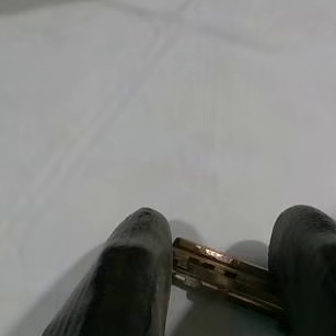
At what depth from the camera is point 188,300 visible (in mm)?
110

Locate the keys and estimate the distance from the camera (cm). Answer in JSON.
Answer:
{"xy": [221, 268], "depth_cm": 11.0}

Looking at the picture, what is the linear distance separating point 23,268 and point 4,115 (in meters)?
0.06

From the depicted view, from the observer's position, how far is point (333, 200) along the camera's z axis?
122 millimetres

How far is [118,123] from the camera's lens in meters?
0.14

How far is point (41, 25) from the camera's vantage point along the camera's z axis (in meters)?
0.17

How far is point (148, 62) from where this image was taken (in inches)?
6.27

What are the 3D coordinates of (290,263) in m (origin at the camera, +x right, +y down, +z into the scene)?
(0.025, 0.019, 0.086)

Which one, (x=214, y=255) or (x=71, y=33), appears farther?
(x=71, y=33)

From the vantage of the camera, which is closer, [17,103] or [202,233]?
[202,233]

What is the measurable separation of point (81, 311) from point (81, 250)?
0.05 metres

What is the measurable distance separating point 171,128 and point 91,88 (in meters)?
0.03

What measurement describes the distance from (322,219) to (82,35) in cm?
11.7

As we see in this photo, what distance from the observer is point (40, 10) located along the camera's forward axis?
0.584 feet

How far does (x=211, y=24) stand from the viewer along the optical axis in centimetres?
17.0

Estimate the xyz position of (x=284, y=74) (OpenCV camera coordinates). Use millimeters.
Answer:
(41, -32, 155)

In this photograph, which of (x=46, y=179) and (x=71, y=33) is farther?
(x=71, y=33)

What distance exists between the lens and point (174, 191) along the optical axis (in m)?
0.12
